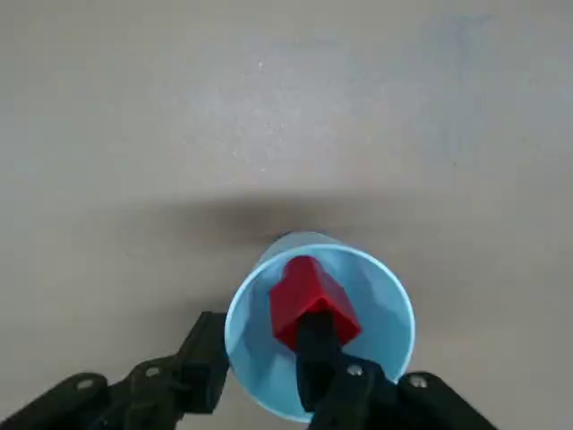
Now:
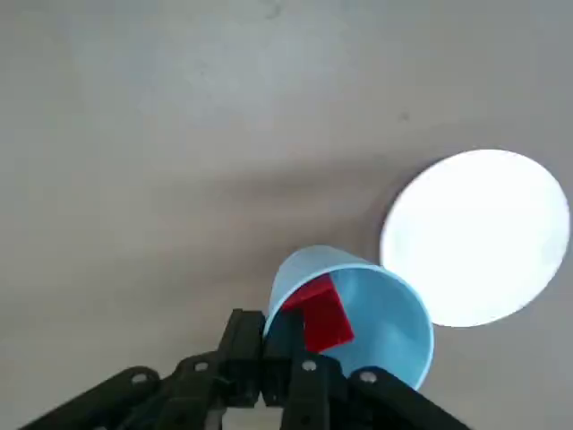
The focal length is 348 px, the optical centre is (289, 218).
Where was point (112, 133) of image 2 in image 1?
[395, 232]
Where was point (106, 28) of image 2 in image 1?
[420, 89]
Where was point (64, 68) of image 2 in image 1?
[349, 138]
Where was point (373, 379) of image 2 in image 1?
on the gripper
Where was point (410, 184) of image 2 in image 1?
out of view
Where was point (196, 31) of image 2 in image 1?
[540, 103]
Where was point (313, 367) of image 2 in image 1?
on the gripper
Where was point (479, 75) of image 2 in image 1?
out of view
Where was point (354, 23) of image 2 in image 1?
out of view
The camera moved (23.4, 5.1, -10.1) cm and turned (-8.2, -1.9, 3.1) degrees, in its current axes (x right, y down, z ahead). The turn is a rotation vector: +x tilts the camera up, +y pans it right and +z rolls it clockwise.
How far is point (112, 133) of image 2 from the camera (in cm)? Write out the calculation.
In image 1: (395, 232)
Lens distortion: small
Corrected for the turn = (395, 232) rotated by (8.2, 1.9, -3.1) degrees = (408, 176)
Shift in x = 408 - 112 = 296 px
Pixels from centre = 408 - 289 = 119 px
Depth = (focal length × move right - pixels from centre × move ahead) / shift = (348 × 23.4 - 119 × (-10.1)) / 296 = (8143.2 - (-1201.9)) / 296 = 9345.1 / 296 = 31.6 cm
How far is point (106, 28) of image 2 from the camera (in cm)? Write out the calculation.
In image 1: (420, 89)
Lens distortion: small
Corrected for the turn = (420, 89) rotated by (8.2, 1.9, -3.1) degrees = (434, 18)
Shift in x = 434 - 106 = 328 px
Pixels from centre = 434 - 289 = 145 px
Depth = (focal length × move right - pixels from centre × move ahead) / shift = (348 × 23.4 - 145 × (-10.1)) / 328 = (8143.2 - (-1464.5)) / 328 = 9607.7 / 328 = 29.3 cm
